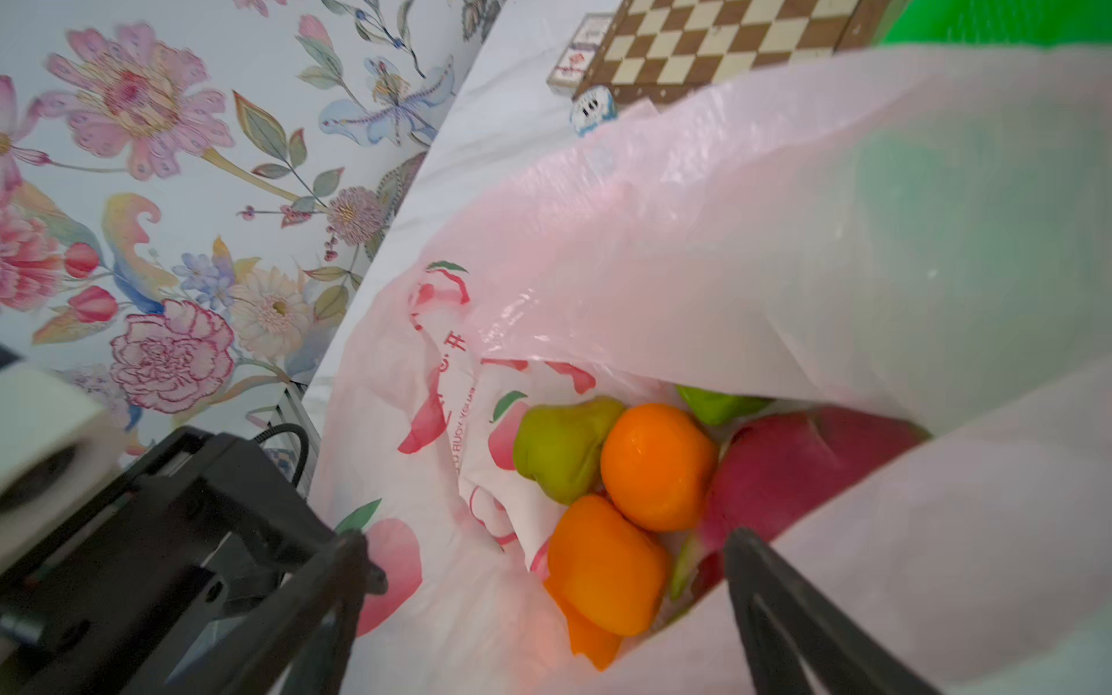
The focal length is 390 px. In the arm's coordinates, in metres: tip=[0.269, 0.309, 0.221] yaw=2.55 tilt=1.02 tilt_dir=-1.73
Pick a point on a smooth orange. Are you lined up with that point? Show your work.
Smooth orange: at (658, 452)
Spot straight below the gripper: (694, 530)
Error right in the picture ≈ -0.016 m
Error up in the picture ≈ 0.040 m
Picture right, in the arm's axes = (cos(yaw), sin(yaw)) = (cos(2.55), sin(2.55)) = (-0.830, 0.558)
Picture up, in the arm's axes = (-sin(yaw), cos(yaw)) = (-0.558, -0.830)
Move = error right × picture right + error up × picture up = -0.016 × (-0.830, 0.558) + 0.040 × (-0.558, -0.830) = (-0.009, -0.042) m
Target = tip + move = (0.269, 0.309) + (-0.009, -0.042) = (0.260, 0.267) m
Length of the move = √((-0.009)² + (-0.042)²) = 0.043 m
Lined up (within 0.02 m)? 0.043 ≥ 0.02, so no
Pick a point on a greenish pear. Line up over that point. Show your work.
Greenish pear: at (562, 432)
Spot straight below the gripper: (694, 530)
Error right in the picture ≈ -0.082 m
Error up in the picture ≈ 0.057 m
Picture right, in the arm's axes = (cos(yaw), sin(yaw)) = (cos(2.55), sin(2.55)) = (-0.830, 0.558)
Picture up, in the arm's axes = (-sin(yaw), cos(yaw)) = (-0.558, -0.830)
Move = error right × picture right + error up × picture up = -0.082 × (-0.830, 0.558) + 0.057 × (-0.558, -0.830) = (0.036, -0.093) m
Target = tip + move = (0.269, 0.309) + (0.036, -0.093) = (0.305, 0.216) m
Length of the move = √(0.036² + (-0.093)²) = 0.100 m
Lined up before the move (within 0.02 m)? 0.100 ≥ 0.02, so no
